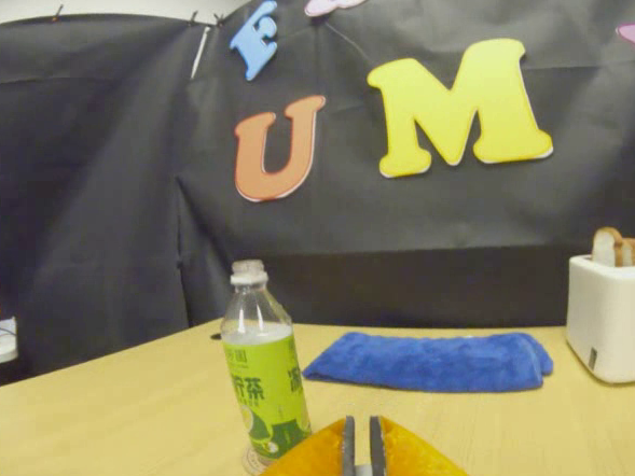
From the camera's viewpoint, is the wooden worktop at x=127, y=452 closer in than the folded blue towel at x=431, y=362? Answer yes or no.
Yes
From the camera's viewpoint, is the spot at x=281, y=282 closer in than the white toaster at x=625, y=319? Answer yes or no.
No
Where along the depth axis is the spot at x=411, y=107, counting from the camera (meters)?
Somewhere near 0.694 m.
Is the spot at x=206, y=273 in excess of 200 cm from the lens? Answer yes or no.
No
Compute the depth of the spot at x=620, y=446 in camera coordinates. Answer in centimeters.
Close to 17.1 cm.
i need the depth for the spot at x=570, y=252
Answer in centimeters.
51.3 cm, roughly.
